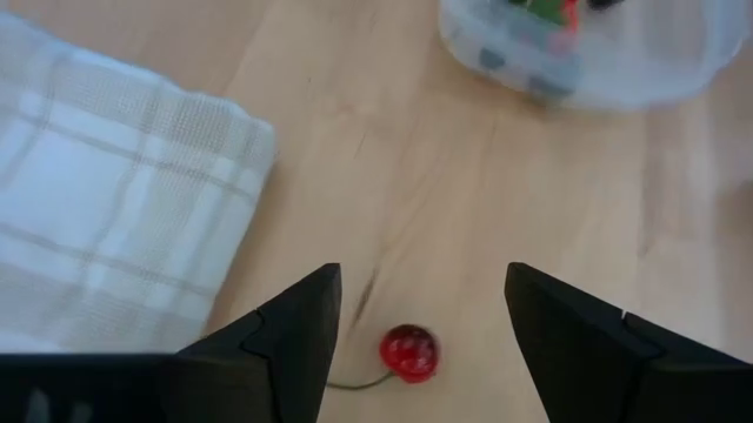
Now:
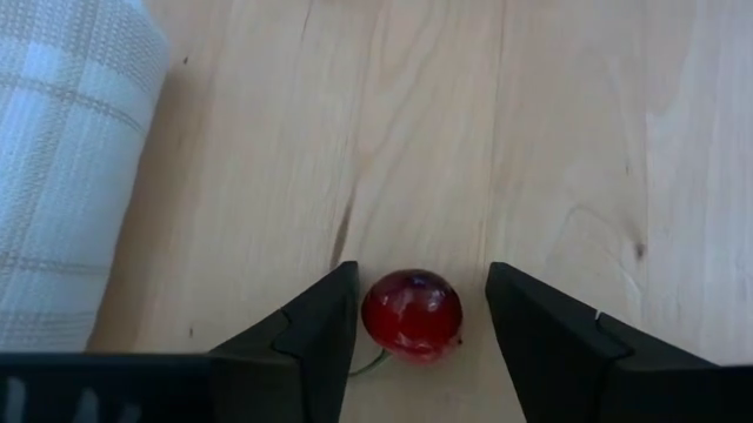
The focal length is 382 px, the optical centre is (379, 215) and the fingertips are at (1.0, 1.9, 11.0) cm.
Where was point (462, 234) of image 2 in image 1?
[444, 307]
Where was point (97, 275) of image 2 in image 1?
[207, 297]
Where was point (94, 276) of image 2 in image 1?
[206, 298]
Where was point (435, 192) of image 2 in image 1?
[428, 279]
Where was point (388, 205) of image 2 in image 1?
[398, 281]
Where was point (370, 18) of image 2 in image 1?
[401, 150]
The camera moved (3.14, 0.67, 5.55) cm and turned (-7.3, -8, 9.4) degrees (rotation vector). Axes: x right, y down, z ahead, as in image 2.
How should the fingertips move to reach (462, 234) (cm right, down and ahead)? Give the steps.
In image 1: (444, 307)
Lens distortion: small
With the camera's turn undone = (444, 307) rotated by (7.3, 8, -9.4) degrees = (509, 243)
Parallax in x = 509 - 462 = 47 px
Pixels from centre = 509 - 379 = 130 px
Depth = (focal length * move right - pixels from centre * move ahead) / parallax = (382 * 3.14 - 130 * 5.55) / 47 = (1199.48 - 721.5) / 47 = 477.98 / 47 = 10.2 cm
Right of the camera = (x - centre x) * depth / focal length = (462 - 379) * 10.2 / 382 = 2.2 cm
Down from the camera = (y - centre y) * depth / focal length = (234 - 215) * 10.2 / 382 = 0.5 cm
From the fingertips = (right, down, depth) - fingertips = (2.2, 0.5, 10.2) - (1.0, 1.9, 11.0) = (1.2, -1.4, -0.8) cm
Is that point where the fingertips would close? maybe
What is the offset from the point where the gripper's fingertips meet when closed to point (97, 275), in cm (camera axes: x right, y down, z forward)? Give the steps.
In image 1: (207, 297)
Lens distortion: small
With the camera's turn undone = (207, 297) rotated by (7.3, 8, -9.4) degrees = (281, 265)
Parallax in x = 281 - 97 = 184 px
Pixels from centre = 281 - 379 = -98 px
Depth = (focal length * move right - pixels from centre * move ahead) / parallax = (382 * 3.14 - (-98) * 5.55) / 184 = (1199.48 - (-543.9)) / 184 = 1743.38 / 184 = 9.5 cm
Right of the camera = (x - centre x) * depth / focal length = (97 - 379) * 9.5 / 382 = -7.0 cm
Down from the camera = (y - centre y) * depth / focal length = (275 - 215) * 9.5 / 382 = 1.5 cm
From the fingertips = (right, down, depth) - fingertips = (-7.0, 1.5, 9.5) - (1.0, 1.9, 11.0) = (-8.0, -0.4, -1.5) cm
Is that point where the fingertips would close? no
